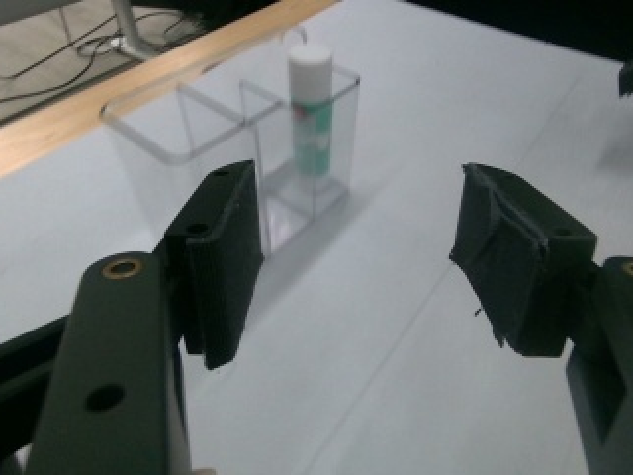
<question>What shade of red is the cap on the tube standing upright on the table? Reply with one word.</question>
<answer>White</answer>
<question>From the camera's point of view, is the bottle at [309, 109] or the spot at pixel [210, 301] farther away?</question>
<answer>the bottle at [309, 109]</answer>
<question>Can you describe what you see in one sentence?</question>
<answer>My two dark gripper fingers are open above a pale tabletop, with a clear divided organizer holding a single upright glue-stick-like tube behind them.</answer>
